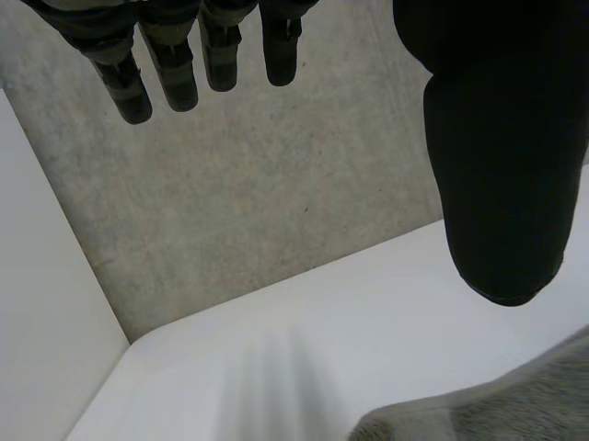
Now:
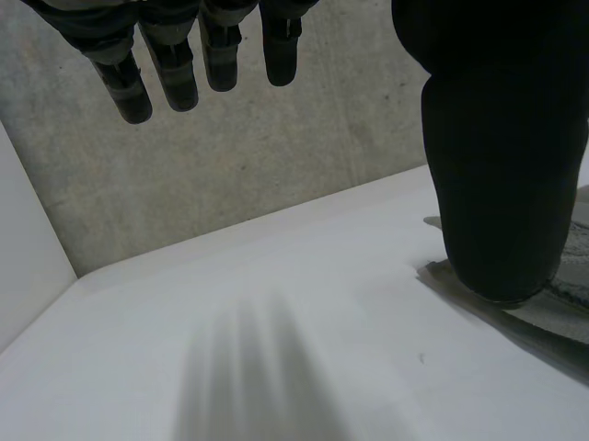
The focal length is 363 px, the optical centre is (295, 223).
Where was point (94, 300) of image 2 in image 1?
[151, 384]
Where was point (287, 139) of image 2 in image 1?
[354, 174]
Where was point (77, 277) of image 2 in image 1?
[129, 342]
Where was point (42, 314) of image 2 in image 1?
[94, 399]
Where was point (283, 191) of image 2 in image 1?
[352, 233]
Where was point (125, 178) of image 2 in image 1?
[177, 230]
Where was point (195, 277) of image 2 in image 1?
[270, 356]
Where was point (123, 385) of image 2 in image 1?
out of view
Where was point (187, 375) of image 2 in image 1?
out of view
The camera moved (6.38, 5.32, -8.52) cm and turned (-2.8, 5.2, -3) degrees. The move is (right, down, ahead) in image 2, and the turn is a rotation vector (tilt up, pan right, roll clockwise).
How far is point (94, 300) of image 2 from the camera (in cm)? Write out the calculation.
In image 1: (151, 384)
Lens distortion: small
With the camera's turn undone = (151, 384) rotated by (2.8, -5.2, 3) degrees = (107, 361)
Parallax in y = 361 - 300 = 61 px
Pixels from centre = 361 - 223 = 138 px
Depth = (focal length * move down - pixels from centre * move ahead) / parallax = (363 * 5.32 - 138 * (-8.52)) / 61 = (1931.16 - (-1175.76)) / 61 = 3106.92 / 61 = 50.9 cm
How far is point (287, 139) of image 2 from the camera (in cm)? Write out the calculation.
In image 1: (354, 174)
Lens distortion: small
With the camera's turn undone = (354, 174) rotated by (2.8, -5.2, 3) degrees = (324, 159)
Parallax in x = 324 - 287 = 37 px
Pixels from centre = 324 - 295 = 29 px
Depth = (focal length * move right - pixels from centre * move ahead) / parallax = (363 * 6.38 - 29 * (-8.52)) / 37 = (2315.94 - (-247.08)) / 37 = 2563.02 / 37 = 69.3 cm
